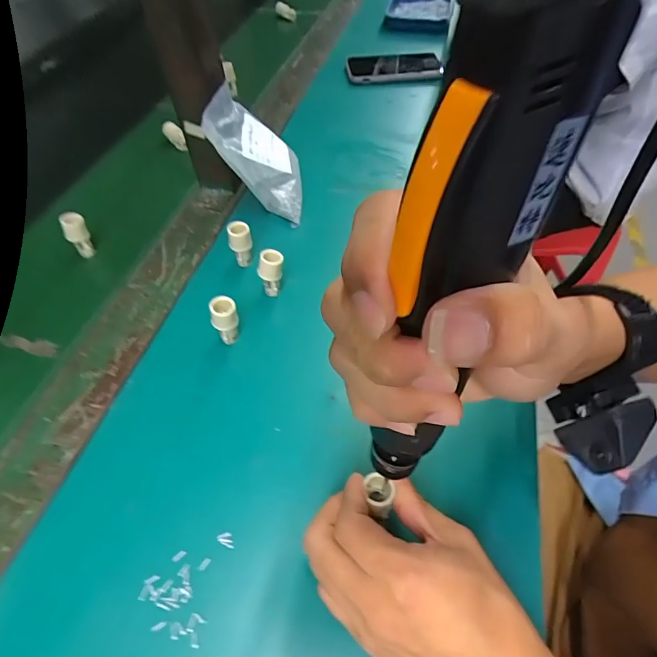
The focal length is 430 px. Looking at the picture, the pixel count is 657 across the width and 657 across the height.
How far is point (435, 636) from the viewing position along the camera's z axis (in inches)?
7.50

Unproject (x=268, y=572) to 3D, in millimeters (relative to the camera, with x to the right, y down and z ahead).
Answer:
(-36, 147, 260)

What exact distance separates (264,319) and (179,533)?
177 mm

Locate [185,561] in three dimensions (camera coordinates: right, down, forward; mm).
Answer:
(-86, 141, 261)

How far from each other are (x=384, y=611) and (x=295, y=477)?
10.9 cm

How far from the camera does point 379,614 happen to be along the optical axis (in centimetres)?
19.6

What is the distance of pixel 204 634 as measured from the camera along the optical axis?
0.239m

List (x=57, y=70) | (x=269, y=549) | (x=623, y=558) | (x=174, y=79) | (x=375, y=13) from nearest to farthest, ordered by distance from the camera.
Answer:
(x=269, y=549) → (x=623, y=558) → (x=174, y=79) → (x=57, y=70) → (x=375, y=13)

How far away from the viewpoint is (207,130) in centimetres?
38.7

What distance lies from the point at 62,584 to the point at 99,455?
0.077 meters

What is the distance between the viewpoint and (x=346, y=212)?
18.50 inches

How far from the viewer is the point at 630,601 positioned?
0.970 ft

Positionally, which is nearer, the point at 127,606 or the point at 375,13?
the point at 127,606

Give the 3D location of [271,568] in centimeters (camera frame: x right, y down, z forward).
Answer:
(-3.4, 14.6, 26.2)

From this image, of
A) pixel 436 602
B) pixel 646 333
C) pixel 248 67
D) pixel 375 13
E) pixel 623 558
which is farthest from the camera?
pixel 248 67

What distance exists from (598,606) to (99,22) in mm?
817

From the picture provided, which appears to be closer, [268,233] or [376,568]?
[376,568]

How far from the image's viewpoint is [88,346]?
355mm

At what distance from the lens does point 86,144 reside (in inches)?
28.47

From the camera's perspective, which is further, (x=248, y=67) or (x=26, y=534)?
(x=248, y=67)

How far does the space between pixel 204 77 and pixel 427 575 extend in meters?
0.415

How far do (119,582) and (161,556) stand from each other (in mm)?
25

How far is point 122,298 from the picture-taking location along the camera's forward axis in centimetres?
38.3
